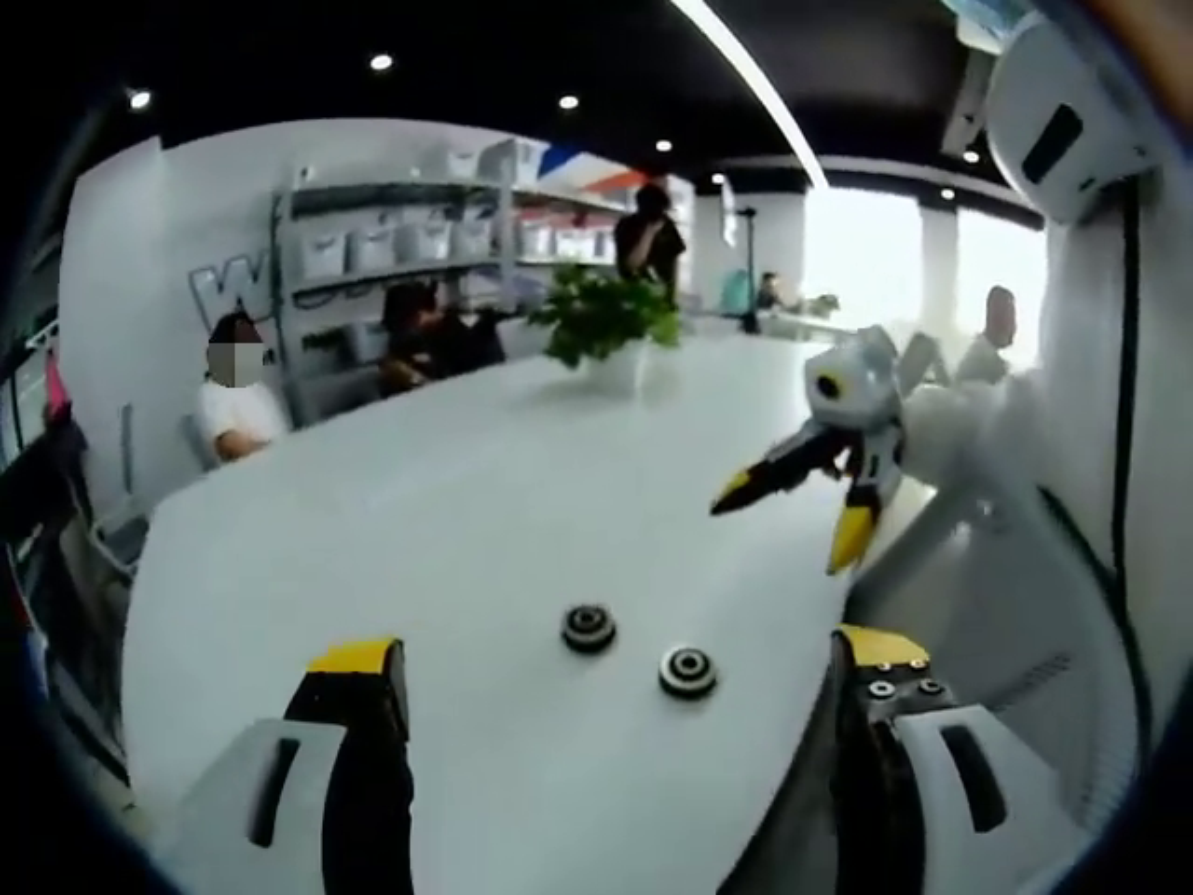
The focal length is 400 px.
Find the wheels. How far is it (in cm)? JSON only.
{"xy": [588, 627], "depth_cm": 28.9}
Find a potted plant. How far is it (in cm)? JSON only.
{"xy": [601, 317], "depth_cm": 83.1}
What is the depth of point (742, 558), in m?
0.38
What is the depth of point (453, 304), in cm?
261.1
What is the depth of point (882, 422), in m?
0.26
